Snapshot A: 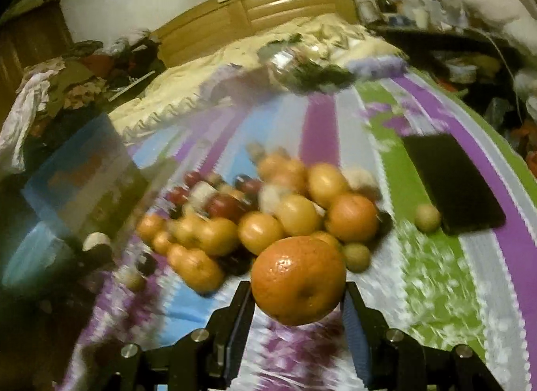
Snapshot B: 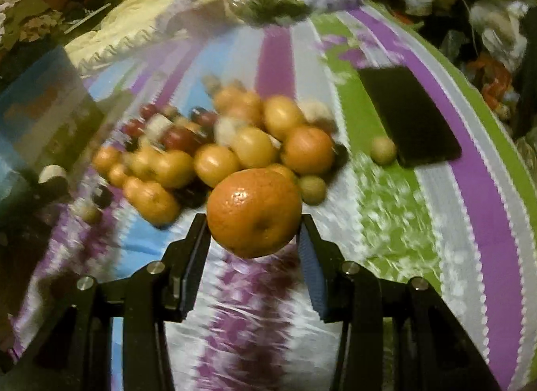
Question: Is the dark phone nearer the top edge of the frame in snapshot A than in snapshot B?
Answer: no

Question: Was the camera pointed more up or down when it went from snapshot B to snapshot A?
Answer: up

